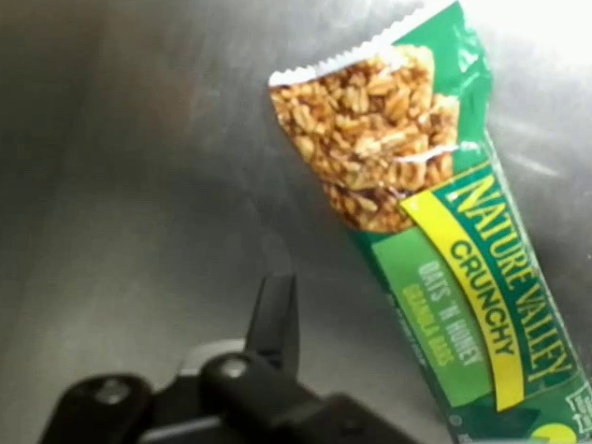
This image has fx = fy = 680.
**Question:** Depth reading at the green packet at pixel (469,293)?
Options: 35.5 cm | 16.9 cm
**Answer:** 16.9 cm

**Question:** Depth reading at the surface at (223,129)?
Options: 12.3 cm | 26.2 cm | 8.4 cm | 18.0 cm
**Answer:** 18.0 cm

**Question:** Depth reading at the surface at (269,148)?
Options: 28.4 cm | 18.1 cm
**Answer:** 18.1 cm

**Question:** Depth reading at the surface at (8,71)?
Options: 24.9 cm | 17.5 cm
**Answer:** 17.5 cm

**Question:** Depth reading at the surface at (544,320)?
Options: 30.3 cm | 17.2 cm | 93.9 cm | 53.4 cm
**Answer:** 17.2 cm

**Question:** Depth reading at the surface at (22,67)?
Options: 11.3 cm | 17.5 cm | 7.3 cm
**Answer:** 17.5 cm

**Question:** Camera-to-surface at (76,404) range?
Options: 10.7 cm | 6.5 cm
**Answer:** 10.7 cm

